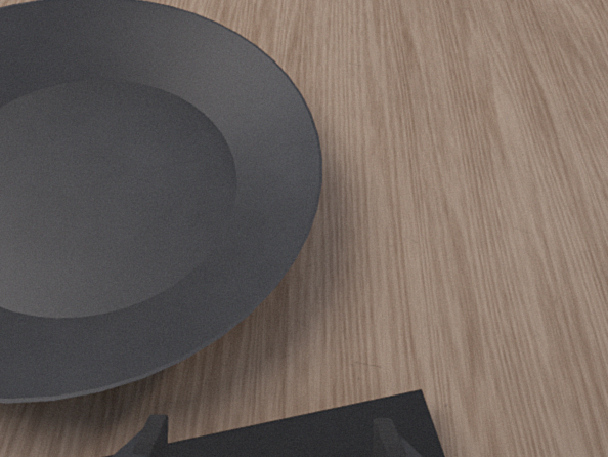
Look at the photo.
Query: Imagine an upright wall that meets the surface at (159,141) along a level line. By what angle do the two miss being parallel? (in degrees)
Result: 90 deg
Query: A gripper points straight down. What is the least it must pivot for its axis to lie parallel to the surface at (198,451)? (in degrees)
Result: 90 deg
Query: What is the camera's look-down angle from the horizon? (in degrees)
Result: 57 deg
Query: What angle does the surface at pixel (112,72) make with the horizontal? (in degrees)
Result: 33 deg
